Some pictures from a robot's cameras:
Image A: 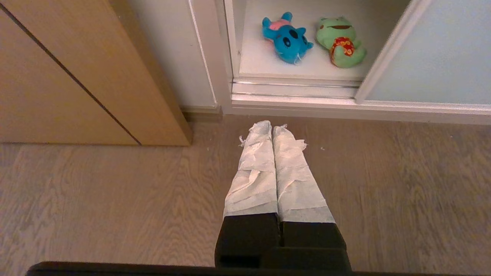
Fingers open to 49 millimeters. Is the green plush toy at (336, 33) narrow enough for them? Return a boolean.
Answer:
false
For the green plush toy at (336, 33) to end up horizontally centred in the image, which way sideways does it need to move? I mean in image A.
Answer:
left
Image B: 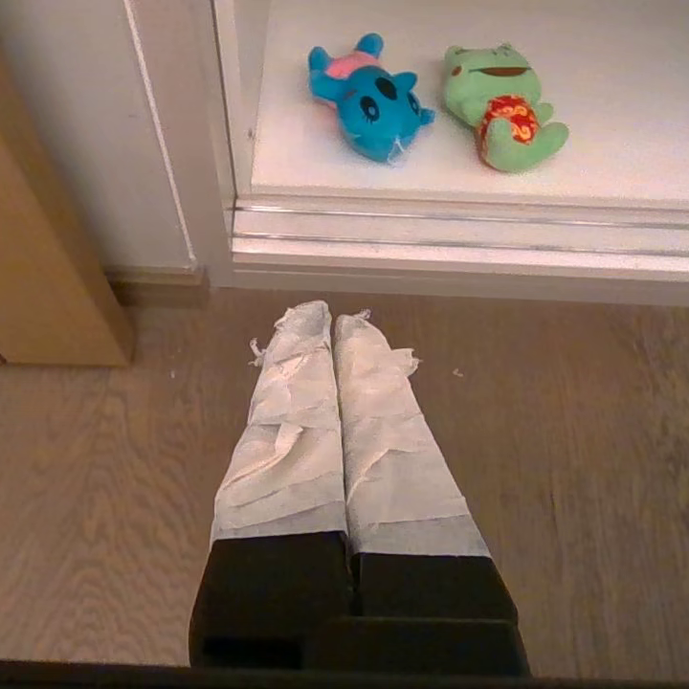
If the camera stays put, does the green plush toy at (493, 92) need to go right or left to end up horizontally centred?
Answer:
left
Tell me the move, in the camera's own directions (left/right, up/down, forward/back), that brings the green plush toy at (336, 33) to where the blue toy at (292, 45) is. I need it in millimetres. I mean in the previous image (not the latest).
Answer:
left by 144 millimeters / down by 45 millimeters / back by 19 millimeters
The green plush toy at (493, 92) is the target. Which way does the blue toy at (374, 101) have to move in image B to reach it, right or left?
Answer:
right
